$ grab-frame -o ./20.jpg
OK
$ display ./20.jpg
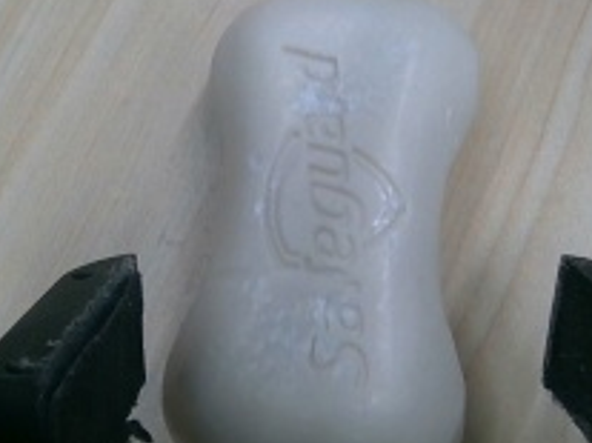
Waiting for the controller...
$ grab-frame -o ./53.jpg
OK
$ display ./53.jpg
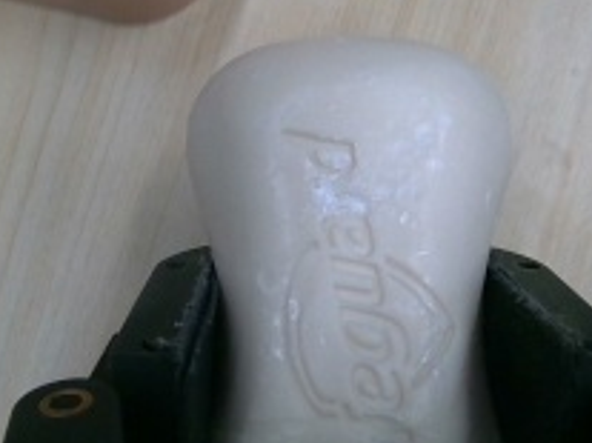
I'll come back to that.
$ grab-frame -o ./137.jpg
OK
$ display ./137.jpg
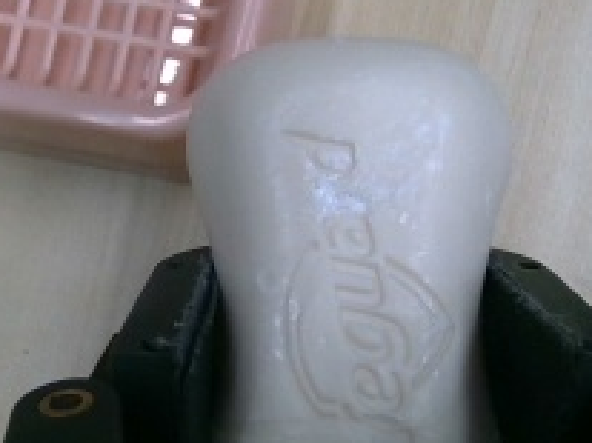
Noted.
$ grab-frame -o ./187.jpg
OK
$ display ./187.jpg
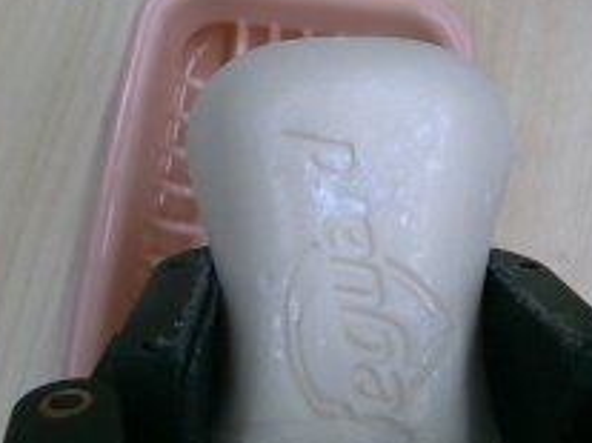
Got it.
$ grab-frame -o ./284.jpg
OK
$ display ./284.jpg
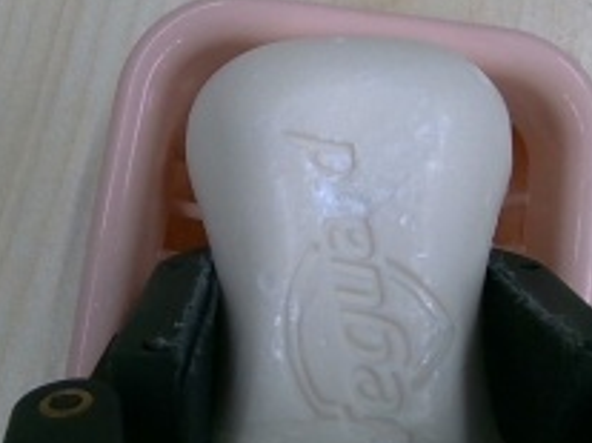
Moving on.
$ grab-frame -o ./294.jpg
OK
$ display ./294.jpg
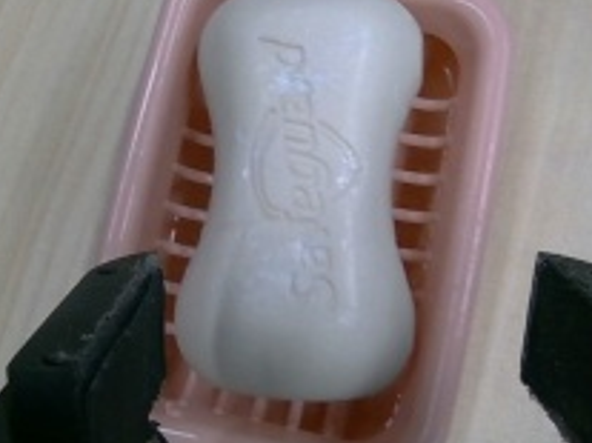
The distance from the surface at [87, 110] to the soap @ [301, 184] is 8.9cm.
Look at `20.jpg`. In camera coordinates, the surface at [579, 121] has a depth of 13.3cm.
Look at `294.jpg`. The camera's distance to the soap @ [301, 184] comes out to 12.5cm.
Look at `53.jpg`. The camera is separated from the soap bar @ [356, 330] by 7.4cm.
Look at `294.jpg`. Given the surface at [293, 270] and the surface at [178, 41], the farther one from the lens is the surface at [178, 41].
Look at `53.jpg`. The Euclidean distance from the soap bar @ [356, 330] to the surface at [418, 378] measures 0.9cm.
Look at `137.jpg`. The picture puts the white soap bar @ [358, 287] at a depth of 7.5cm.
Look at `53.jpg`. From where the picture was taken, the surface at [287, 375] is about 7.3cm away.
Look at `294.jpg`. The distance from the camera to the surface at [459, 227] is 13.7cm.
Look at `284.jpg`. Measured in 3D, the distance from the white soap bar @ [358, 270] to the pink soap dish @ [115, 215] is 4.9cm.
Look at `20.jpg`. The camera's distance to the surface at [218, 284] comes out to 10.1cm.
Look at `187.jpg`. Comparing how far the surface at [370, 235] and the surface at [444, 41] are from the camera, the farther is the surface at [444, 41].
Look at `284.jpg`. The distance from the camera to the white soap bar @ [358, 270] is 7.6cm.
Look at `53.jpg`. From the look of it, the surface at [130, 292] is 13.8cm from the camera.
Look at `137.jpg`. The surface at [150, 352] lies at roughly 6.7cm from the camera.
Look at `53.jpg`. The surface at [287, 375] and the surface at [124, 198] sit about 8.1cm from each other.
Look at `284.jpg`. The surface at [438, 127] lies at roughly 8.1cm from the camera.
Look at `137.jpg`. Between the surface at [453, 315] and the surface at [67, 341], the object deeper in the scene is the surface at [67, 341].
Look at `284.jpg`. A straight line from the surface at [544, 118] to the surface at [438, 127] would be 3.6cm long.
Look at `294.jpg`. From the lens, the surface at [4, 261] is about 17.6cm away.
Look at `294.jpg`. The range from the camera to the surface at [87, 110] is 18.3cm.
